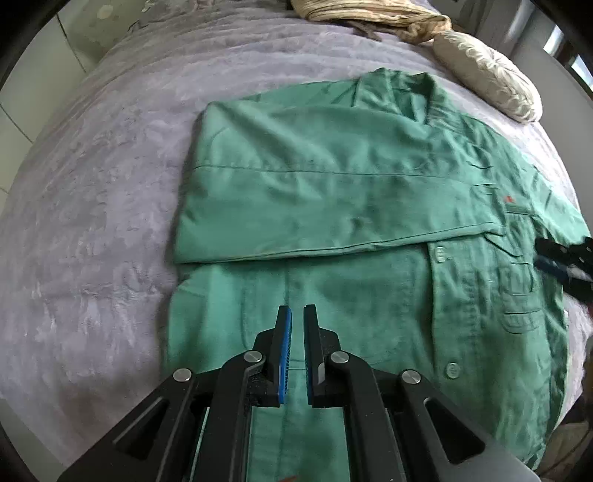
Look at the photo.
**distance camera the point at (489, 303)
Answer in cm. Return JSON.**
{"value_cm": 16.1}

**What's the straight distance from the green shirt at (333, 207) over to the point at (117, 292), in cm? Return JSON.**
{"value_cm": 21.5}

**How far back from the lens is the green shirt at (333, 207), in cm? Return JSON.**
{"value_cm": 19.2}

